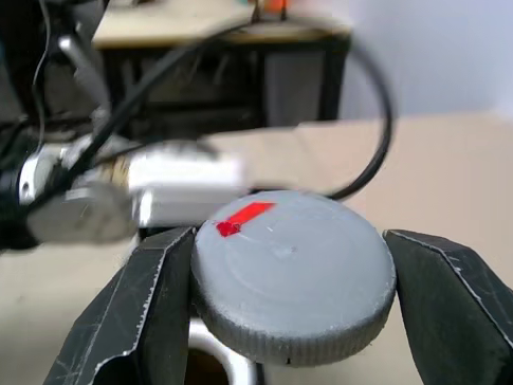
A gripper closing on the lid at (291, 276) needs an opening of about 4.5 centimetres.
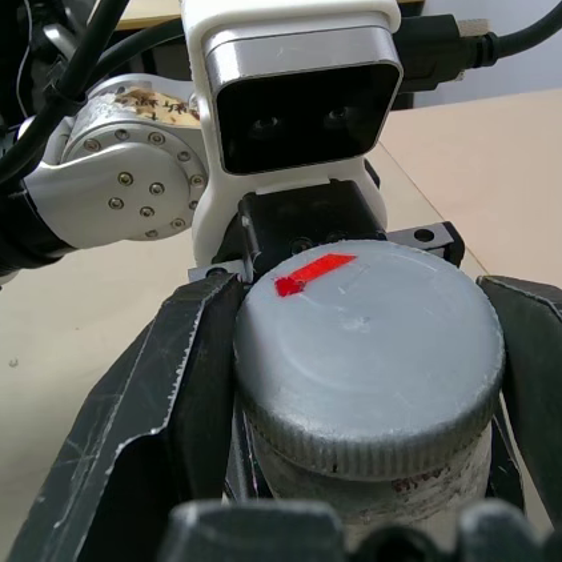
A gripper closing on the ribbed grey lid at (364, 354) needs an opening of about 4.3 centimetres.
